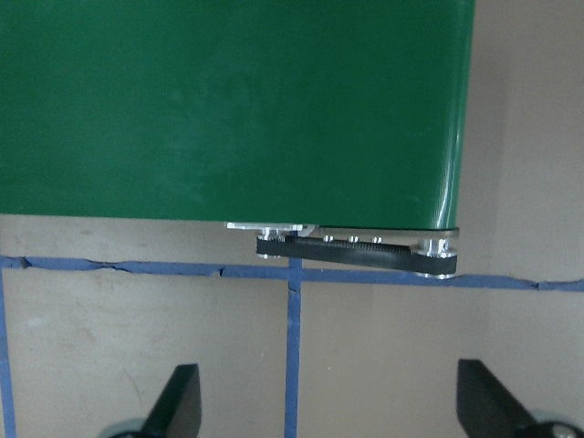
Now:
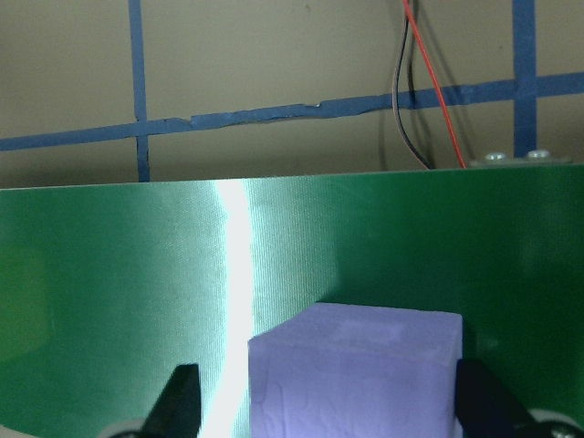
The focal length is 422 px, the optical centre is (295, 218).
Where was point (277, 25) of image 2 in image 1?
out of view
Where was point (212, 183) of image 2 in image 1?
out of view
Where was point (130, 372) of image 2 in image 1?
out of view
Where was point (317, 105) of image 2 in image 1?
out of view
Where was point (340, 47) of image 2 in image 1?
out of view
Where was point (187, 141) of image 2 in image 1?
out of view
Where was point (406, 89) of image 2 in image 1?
out of view
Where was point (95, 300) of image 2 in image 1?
out of view
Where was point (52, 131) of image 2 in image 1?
out of view
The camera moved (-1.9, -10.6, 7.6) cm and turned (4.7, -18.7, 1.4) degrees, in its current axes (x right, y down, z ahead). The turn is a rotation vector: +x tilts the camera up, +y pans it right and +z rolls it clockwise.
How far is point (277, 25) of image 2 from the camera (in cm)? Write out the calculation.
In image 1: out of view, so can't triangulate
Depth ~ 25.1 cm
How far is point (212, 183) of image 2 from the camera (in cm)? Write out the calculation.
In image 1: out of view, so can't triangulate
Depth ~ 19.7 cm
